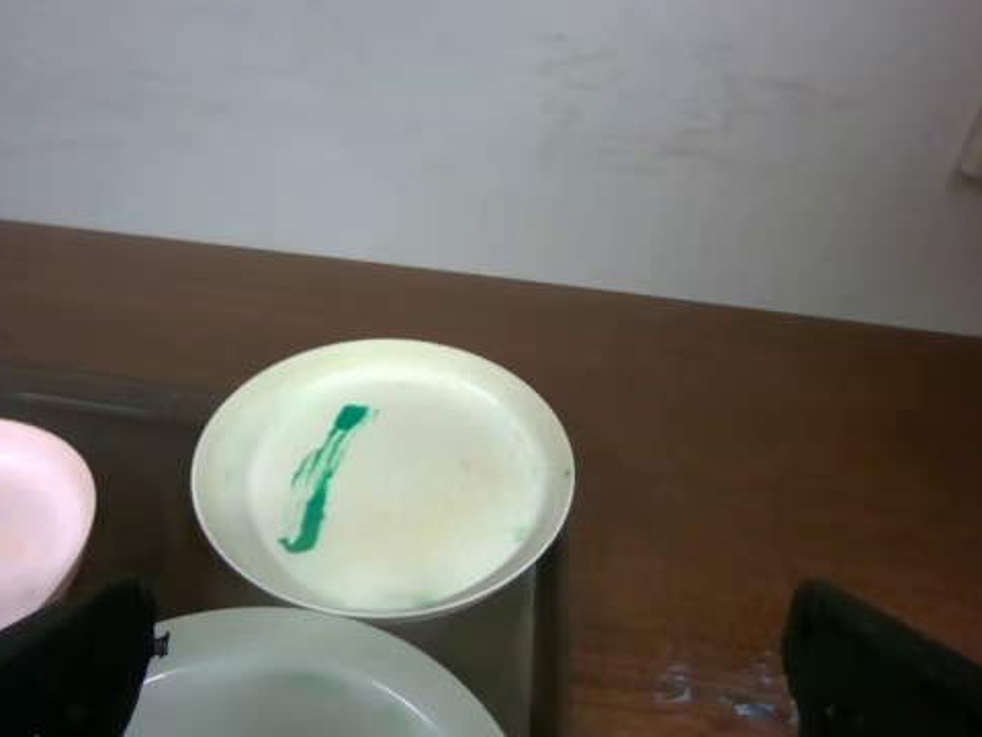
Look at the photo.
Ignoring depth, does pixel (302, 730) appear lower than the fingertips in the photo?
yes
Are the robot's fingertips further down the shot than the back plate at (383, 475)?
yes
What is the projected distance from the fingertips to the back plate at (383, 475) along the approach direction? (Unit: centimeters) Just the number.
22.2
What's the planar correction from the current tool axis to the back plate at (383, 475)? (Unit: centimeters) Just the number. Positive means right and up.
-4.4, -12.7
